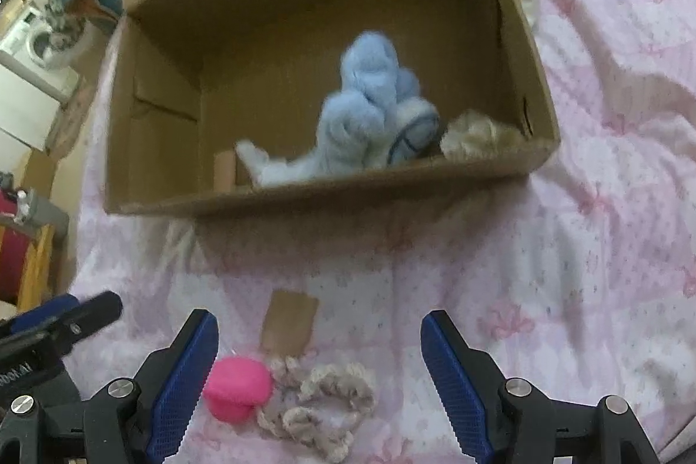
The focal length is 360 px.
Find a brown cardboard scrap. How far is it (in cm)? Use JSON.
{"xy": [290, 321], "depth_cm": 23.2}
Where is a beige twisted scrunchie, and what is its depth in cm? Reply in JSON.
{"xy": [318, 404], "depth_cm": 19.4}
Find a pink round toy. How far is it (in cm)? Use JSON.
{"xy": [237, 386], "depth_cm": 19.5}
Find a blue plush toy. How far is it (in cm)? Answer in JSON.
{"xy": [366, 109], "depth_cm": 18.7}
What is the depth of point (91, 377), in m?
0.293
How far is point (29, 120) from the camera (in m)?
1.925
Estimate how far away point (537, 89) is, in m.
0.130
